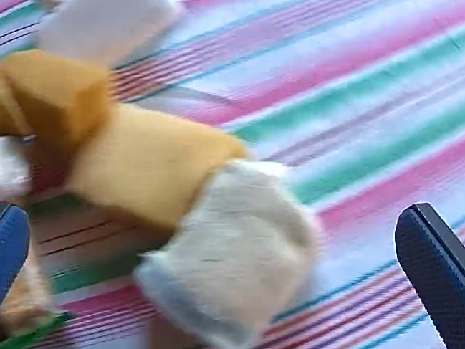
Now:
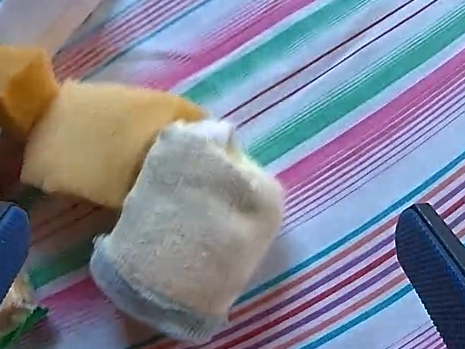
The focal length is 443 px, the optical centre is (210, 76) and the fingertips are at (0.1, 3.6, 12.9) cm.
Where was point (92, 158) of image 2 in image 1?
[151, 179]
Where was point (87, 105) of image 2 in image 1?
[145, 129]
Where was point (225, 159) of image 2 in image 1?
[284, 197]
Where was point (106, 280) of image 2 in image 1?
[158, 292]
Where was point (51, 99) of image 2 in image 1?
[105, 117]
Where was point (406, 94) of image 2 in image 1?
[423, 164]
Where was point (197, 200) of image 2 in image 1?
[258, 229]
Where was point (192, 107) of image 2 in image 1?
[245, 147]
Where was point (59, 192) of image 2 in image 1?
[113, 206]
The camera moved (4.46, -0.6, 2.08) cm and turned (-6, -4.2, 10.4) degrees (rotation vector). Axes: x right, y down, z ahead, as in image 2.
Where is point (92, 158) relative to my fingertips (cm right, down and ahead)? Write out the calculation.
In image 1: (151, 179)
Lens distortion: small
With the camera's turn undone = (151, 179) rotated by (6, 4.2, -10.4) degrees = (199, 137)
Parallax in x = 199 - 92 = 107 px
Pixels from centre = 199 - 210 = -11 px
Depth = (focal length · move right - pixels from centre · move ahead) / parallax = (443 · 4.46 - (-11) · 2.08) / 107 = (1975.78 - (-22.88)) / 107 = 1998.66 / 107 = 18.7 cm
Right of the camera ≈ -5.2 cm
Down from the camera ≈ 3.6 cm
Offset = (right, down, depth) - fingertips = (-5.2, 3.6, 18.7) - (0.1, 3.6, 12.9) = (-5.3, 0.0, 5.8) cm
Is that point where the fingertips would close? no
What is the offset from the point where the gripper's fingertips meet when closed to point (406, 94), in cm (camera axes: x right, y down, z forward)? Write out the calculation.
In image 1: (423, 164)
Lens distortion: too large to triangulate
Depth by eye ≈ 18.4 cm
Right of the camera ≈ 8.7 cm
Down from the camera ≈ 0.8 cm
Offset = (right, down, depth) - fingertips = (8.7, 0.8, 18.4) - (0.1, 3.6, 12.9) = (8.6, -2.8, 5.5) cm
Is that point where the fingertips would close? no
